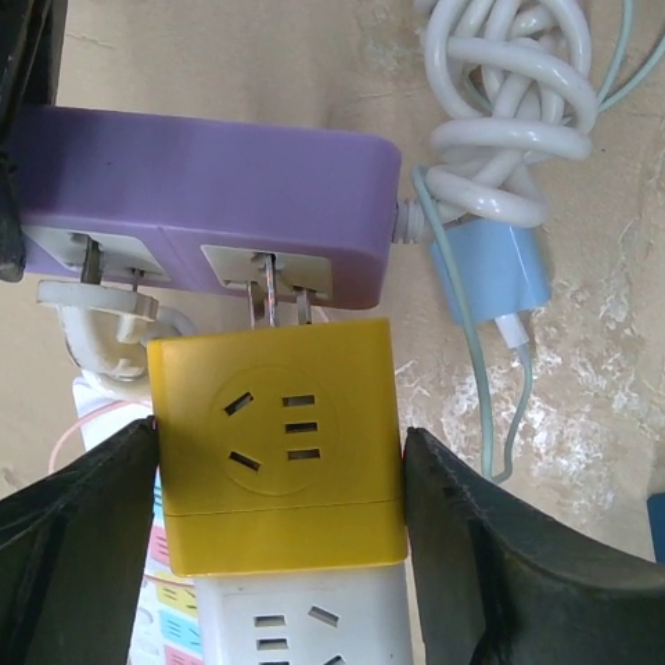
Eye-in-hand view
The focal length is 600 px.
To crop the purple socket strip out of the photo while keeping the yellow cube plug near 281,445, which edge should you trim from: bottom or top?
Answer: Top.
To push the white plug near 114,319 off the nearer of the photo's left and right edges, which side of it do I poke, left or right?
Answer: Right.
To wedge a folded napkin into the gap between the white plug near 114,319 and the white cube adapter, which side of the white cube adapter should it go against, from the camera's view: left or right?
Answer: Left.
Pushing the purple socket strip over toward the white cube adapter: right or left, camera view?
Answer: Right.
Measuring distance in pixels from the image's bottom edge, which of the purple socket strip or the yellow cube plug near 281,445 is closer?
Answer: The yellow cube plug.
